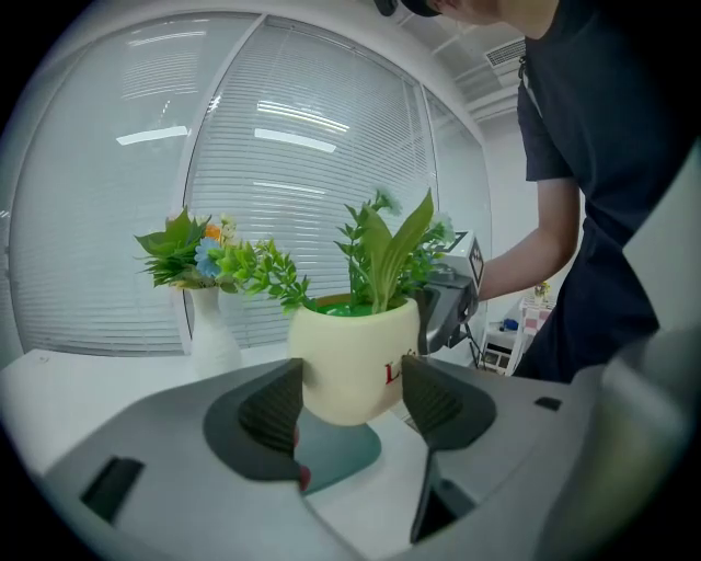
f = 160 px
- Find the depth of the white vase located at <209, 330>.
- 9.1 in
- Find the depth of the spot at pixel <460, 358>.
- 46.9 in
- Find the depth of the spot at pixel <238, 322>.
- 16.3 in
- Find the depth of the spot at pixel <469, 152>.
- 40.1 in
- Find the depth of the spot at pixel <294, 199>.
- 17.8 in
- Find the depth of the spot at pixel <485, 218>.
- 46.4 in
